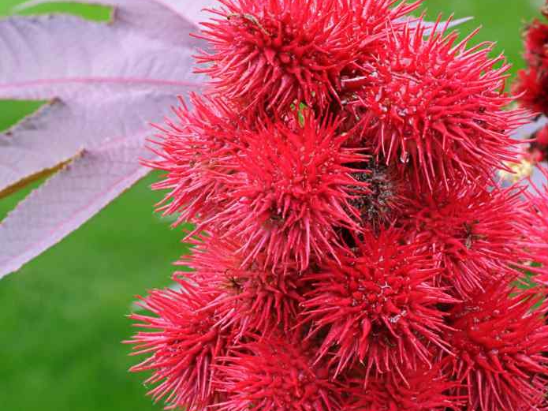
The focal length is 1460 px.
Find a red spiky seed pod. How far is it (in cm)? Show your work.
Location: (437, 106)
Edges: (385, 47), (492, 167)
Span in pixels = √((492 - 385)² + (167 - 47)²) = 161 px
Physical span ≈ 3.0 cm
Distance from the camera = focal length · physical span / span in pixels = 1460 · 3.0 / 161 = 27.2 cm
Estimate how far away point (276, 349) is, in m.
0.28
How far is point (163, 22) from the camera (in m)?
0.40
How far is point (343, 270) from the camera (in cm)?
27.0
